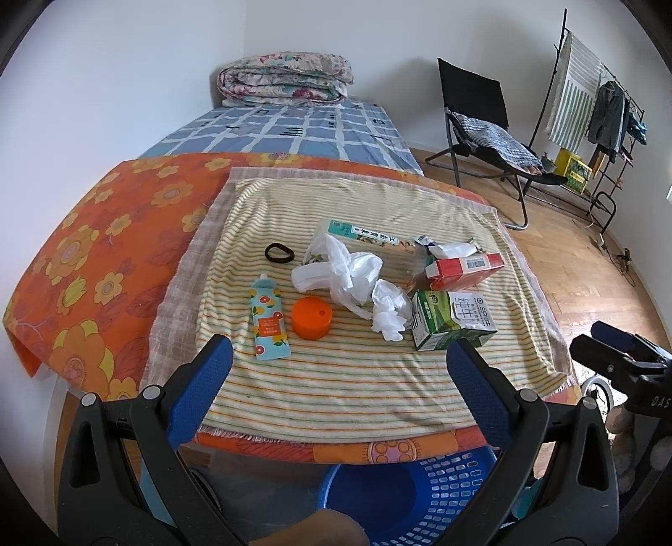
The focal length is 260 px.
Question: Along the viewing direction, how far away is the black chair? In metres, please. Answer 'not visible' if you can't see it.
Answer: 1.239

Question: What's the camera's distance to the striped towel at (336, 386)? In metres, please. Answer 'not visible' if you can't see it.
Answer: 0.249

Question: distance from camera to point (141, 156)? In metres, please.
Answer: 0.654

